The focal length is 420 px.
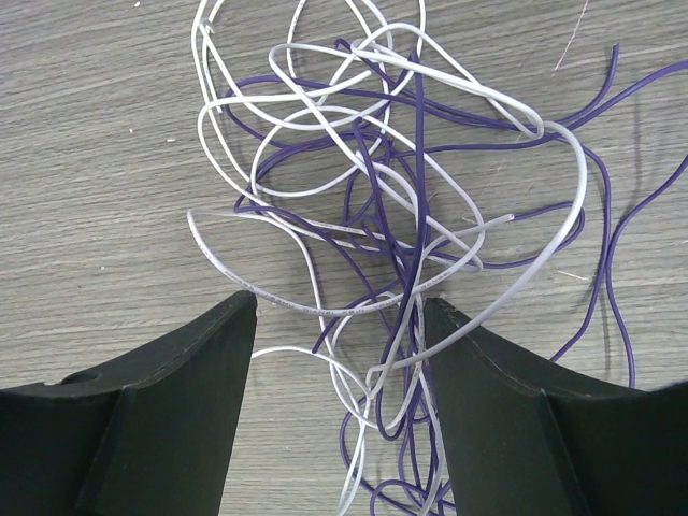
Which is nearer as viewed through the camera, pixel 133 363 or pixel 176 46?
pixel 133 363

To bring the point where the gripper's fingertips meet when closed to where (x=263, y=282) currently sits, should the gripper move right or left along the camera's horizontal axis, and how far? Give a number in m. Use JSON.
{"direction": "left", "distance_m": 0.036}

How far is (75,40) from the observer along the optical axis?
0.663ft

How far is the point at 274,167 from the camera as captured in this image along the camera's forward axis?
19.1 cm

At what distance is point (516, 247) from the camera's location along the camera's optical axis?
176 millimetres

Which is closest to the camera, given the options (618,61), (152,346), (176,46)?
(152,346)

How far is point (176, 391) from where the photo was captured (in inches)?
3.21

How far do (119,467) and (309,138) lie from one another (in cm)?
15.1

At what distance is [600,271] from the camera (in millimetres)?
171

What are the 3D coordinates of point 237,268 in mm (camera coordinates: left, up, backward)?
(51, -5, -199)

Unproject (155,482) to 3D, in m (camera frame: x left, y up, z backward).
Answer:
(0.034, -0.040, -0.075)

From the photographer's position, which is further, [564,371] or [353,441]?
[353,441]

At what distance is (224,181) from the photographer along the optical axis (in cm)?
19.6

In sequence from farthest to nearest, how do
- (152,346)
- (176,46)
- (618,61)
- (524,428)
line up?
(176,46)
(618,61)
(152,346)
(524,428)

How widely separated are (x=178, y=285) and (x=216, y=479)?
118mm

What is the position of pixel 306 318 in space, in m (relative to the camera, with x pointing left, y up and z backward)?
(0.018, -0.028, -0.196)

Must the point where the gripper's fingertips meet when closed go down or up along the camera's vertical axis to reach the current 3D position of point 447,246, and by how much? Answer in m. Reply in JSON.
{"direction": "up", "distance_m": 0.023}

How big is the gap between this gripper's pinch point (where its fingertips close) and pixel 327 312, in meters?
0.037

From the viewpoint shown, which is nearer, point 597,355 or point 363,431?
point 597,355

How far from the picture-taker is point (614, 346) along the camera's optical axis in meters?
0.173

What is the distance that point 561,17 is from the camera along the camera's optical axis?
16.4cm

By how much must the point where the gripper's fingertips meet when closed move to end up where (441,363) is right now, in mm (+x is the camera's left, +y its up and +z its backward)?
(-31, -13, 26)

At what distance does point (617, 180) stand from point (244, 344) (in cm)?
15.6

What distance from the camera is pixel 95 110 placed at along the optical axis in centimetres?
20.4

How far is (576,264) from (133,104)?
213mm

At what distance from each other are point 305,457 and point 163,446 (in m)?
0.143

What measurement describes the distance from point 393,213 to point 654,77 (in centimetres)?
11.2
